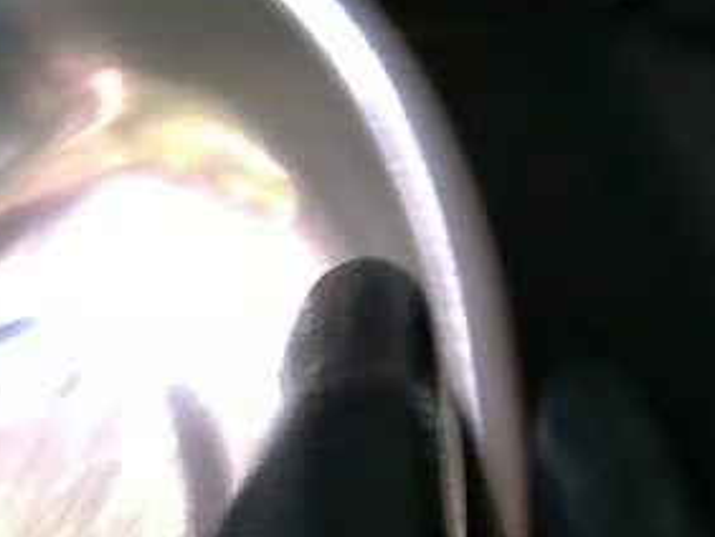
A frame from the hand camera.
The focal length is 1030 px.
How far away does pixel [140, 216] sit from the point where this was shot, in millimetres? ~153 millimetres.
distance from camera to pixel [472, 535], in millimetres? ~71 millimetres.
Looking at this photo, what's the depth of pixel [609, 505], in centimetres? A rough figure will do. ~7 centimetres.
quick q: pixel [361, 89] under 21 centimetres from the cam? Yes.
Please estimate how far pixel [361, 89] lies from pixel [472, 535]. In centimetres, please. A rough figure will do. ~4 centimetres.
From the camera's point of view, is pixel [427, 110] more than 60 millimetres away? Yes.
